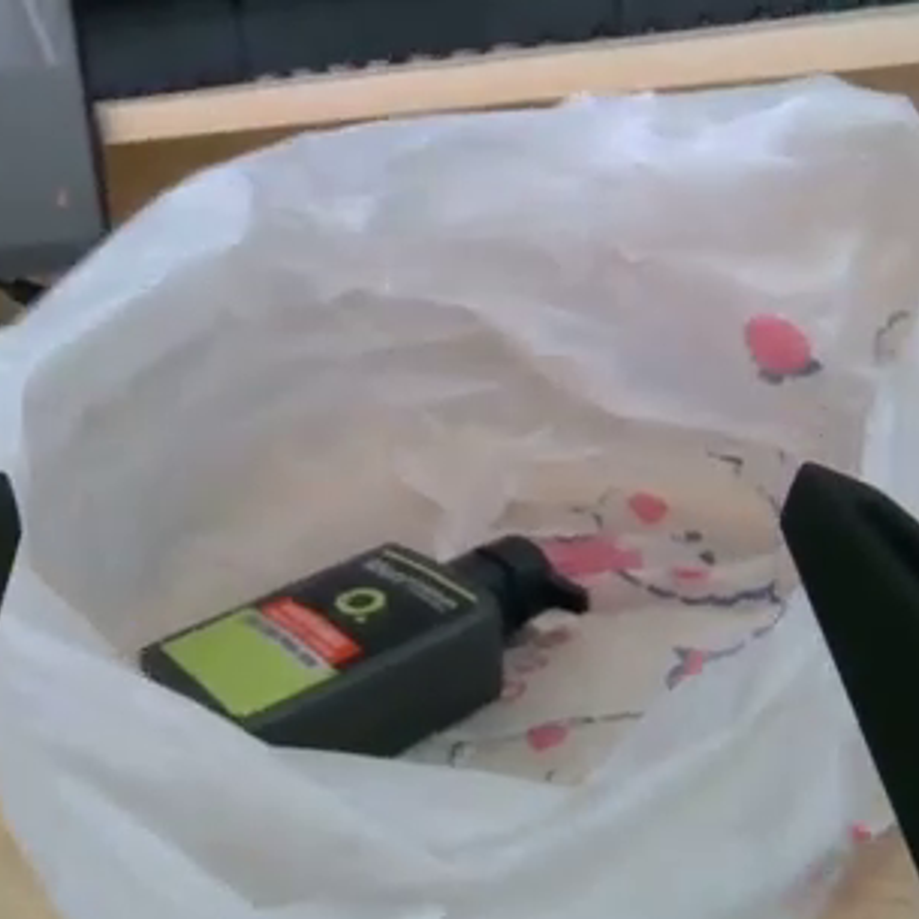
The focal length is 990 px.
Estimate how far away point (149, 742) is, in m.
0.176
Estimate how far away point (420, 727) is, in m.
0.298
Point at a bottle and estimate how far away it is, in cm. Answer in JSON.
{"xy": [351, 664], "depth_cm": 28.3}
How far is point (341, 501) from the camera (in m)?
0.379
